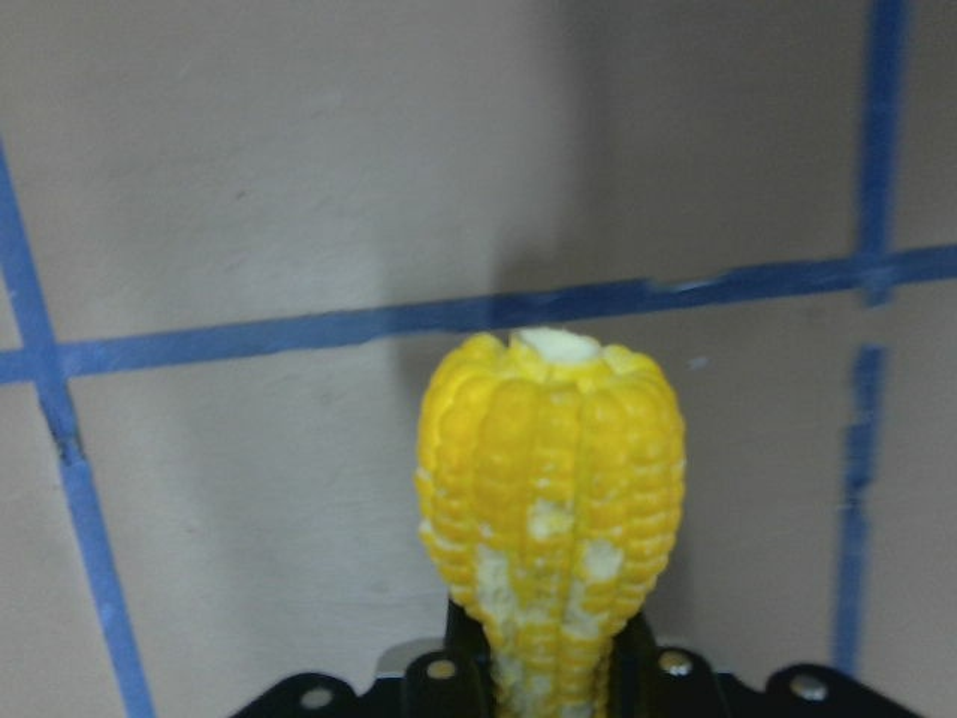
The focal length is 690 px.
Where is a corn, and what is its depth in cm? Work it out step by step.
Pixel: (549, 477)
Edge pixels: (422, 522), (678, 522)
Span in the image = 678 - 422 = 256 px
True span: about 4.6 cm
Distance = focal length * true span / span in the image = 690 * 4.6 / 256 = 12.4 cm
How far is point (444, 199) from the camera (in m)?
0.19
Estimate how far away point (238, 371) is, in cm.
20.2
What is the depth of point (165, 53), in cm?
17.7
